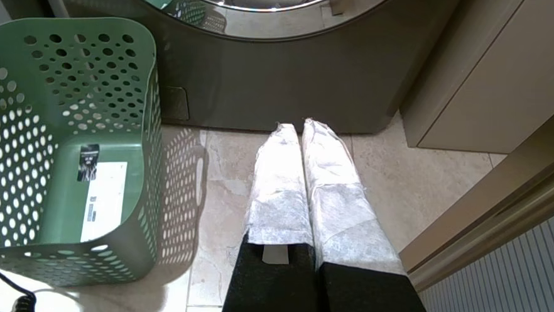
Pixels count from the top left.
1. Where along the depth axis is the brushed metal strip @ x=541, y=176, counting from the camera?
About 417 mm from the camera.
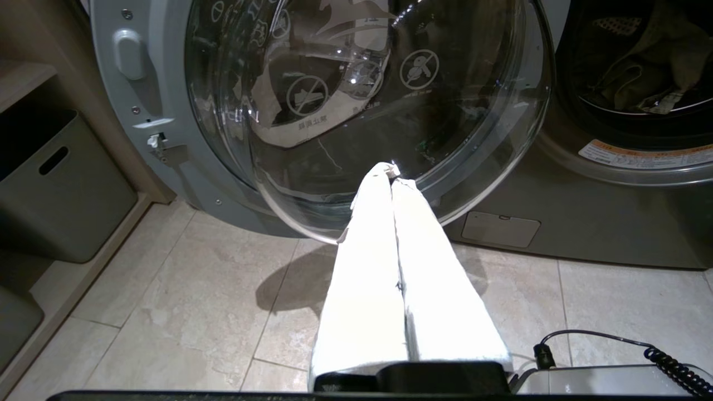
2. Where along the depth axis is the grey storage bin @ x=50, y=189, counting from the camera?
About 804 mm from the camera.
